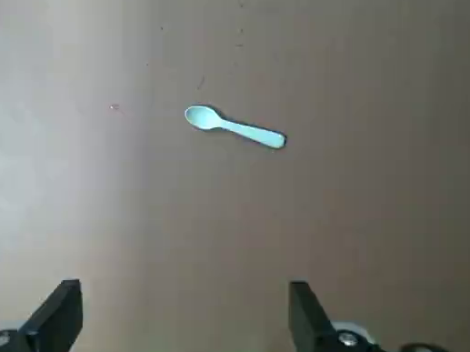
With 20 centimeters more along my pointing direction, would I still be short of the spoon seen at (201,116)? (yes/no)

yes

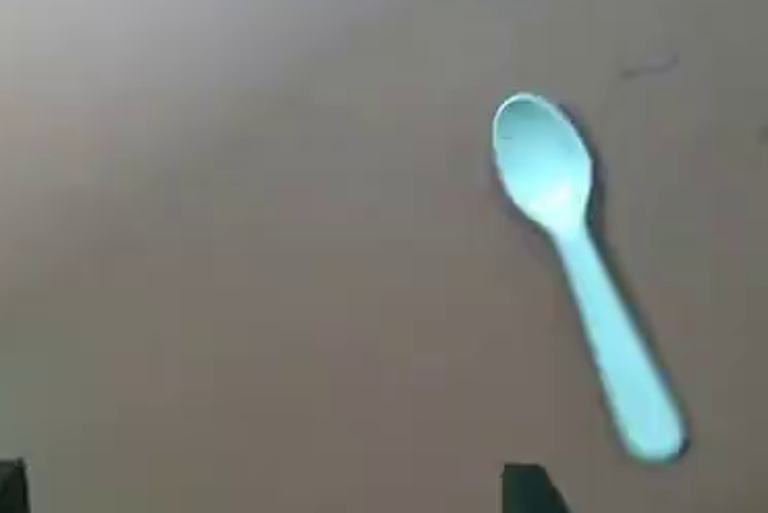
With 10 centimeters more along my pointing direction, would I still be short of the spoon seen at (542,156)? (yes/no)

yes

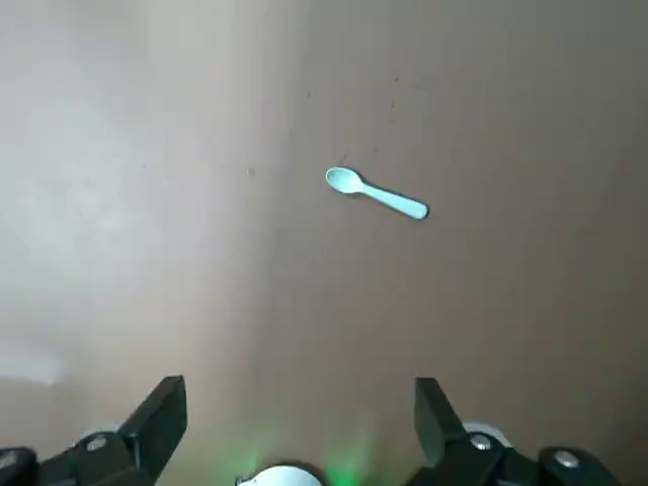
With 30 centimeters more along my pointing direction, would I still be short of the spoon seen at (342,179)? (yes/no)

yes

